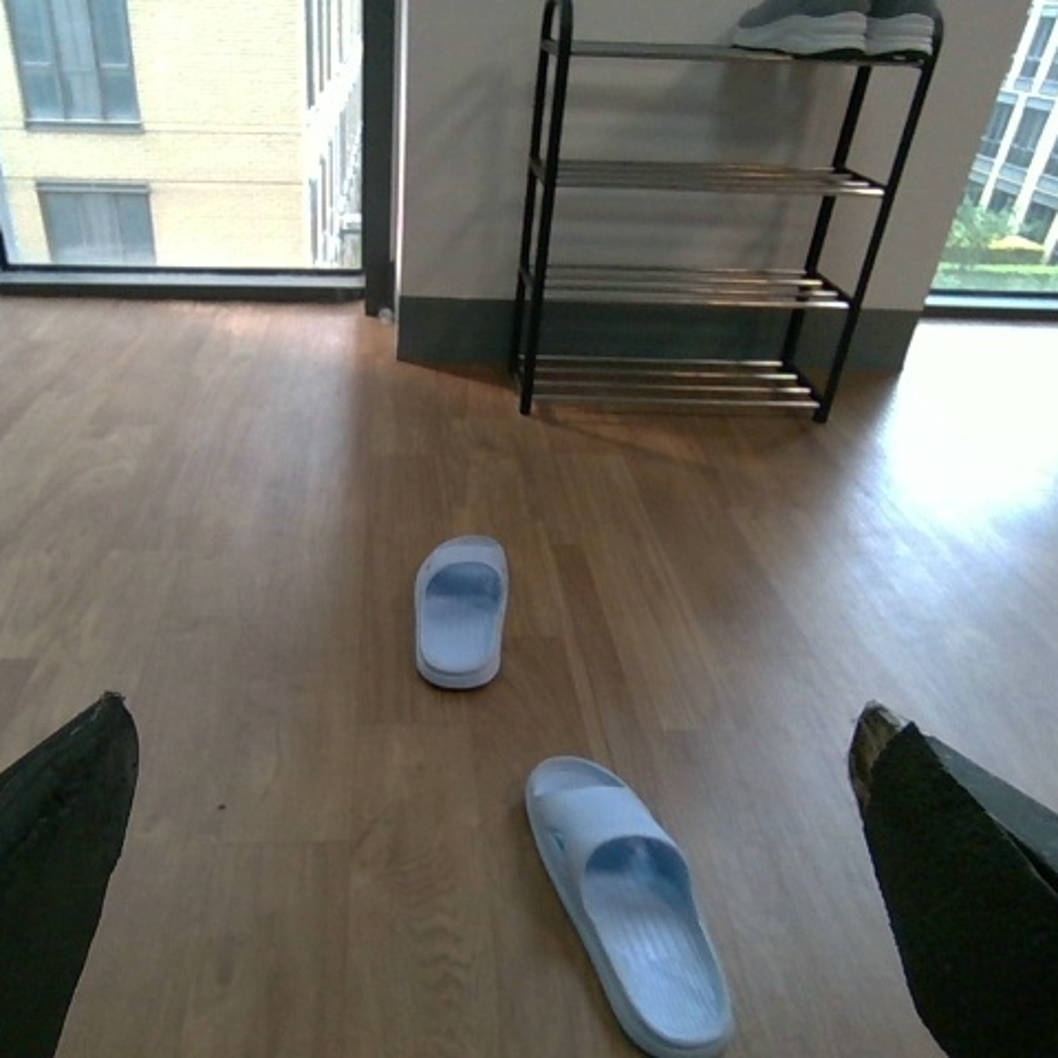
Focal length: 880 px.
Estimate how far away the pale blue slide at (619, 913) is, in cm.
67.1
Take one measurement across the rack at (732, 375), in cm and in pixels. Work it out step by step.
Real span ≈ 52.5 cm
Edges: (715, 408), (734, 49)
Span in pixels = √((734 − 715)² + (408 − 49)²) = 360 px
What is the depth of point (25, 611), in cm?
94.1
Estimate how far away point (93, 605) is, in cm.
95.2
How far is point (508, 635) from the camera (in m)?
0.91
